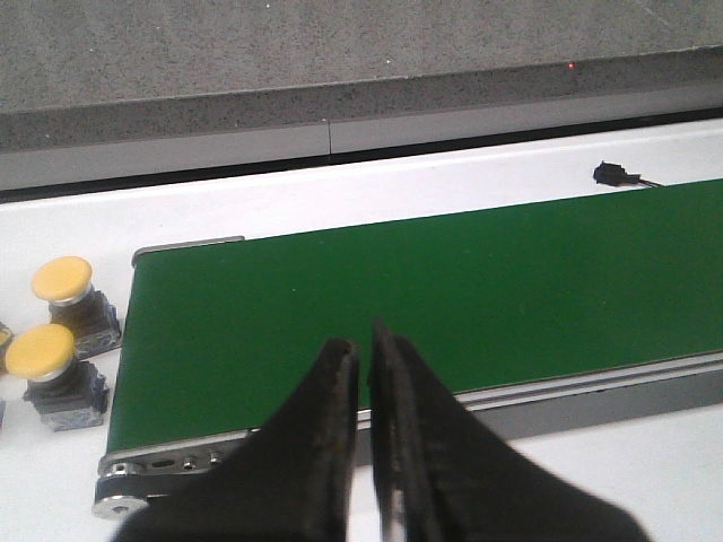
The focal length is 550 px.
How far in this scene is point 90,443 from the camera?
0.375 metres

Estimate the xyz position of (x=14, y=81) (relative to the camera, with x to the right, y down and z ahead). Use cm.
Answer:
(-32.4, -15.3, 51.9)

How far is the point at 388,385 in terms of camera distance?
4.00 inches

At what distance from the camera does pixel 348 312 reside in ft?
1.187

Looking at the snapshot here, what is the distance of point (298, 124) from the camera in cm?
54.4

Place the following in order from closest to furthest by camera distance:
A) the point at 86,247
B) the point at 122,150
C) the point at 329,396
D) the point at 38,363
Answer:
the point at 329,396
the point at 38,363
the point at 86,247
the point at 122,150

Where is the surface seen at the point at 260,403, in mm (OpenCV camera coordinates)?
(-58, 90, 317)

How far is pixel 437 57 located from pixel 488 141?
114 mm

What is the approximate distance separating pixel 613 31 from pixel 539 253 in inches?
12.92

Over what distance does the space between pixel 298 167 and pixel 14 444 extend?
34.5 centimetres

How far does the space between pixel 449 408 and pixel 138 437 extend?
269 mm

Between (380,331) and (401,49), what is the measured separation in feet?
1.613

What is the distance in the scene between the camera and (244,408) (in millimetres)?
315

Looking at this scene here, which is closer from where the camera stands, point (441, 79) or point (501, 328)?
point (501, 328)

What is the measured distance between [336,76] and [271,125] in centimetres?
7.8

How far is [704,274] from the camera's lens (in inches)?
14.89

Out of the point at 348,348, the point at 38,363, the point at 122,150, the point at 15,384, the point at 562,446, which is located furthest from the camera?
the point at 122,150

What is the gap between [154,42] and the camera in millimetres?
573

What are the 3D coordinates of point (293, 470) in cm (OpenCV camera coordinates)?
(-0.8, 2.7, 6.6)

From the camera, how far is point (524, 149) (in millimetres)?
600

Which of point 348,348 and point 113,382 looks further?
point 113,382

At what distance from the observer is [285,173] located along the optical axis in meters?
0.576

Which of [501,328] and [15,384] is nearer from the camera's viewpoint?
[501,328]
